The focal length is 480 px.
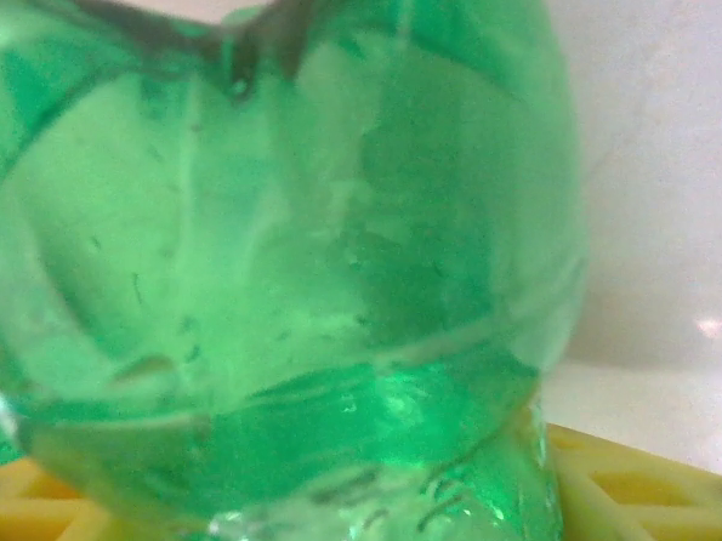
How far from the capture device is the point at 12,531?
5.6 cm

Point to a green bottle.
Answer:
(285, 255)

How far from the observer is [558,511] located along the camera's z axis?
0.064m

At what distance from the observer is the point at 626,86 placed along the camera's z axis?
0.080 meters

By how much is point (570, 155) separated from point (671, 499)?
0.057 meters

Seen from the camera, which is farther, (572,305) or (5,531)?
(572,305)

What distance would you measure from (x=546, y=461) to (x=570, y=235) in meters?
0.044

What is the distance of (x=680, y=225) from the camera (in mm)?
87

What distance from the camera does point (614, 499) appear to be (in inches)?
2.76

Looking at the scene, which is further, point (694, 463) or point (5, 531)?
point (694, 463)

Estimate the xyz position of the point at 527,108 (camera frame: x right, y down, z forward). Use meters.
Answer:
(0.031, -0.030, 0.088)

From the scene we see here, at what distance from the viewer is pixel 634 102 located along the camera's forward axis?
8.1cm

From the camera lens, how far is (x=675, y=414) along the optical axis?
0.104 m

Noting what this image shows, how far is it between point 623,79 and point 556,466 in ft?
0.210

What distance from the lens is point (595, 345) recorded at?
0.103 metres

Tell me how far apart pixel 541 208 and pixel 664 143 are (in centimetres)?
2.3

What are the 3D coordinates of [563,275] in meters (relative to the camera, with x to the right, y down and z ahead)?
(0.041, 0.001, 0.098)

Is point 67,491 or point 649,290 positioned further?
point 649,290
